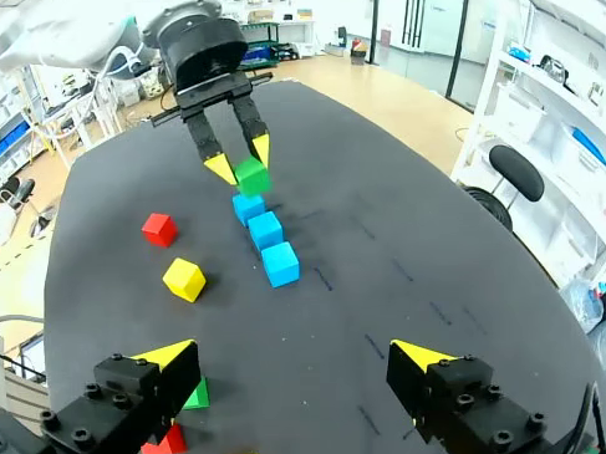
Operator: Suppose a straight sweep across the picture passes the red cube near [161, 230] and then the blue cube near [283, 266]. Does it end on the right or left side?
[1] left
[2] right
Robot: [2] right
Operator: Scanning the image column by column from right to left, which do you reach first, the blue cube near [283, 266] or the red cube near [161, 230]?
[1] the red cube
[2] the blue cube
Robot: [2] the blue cube
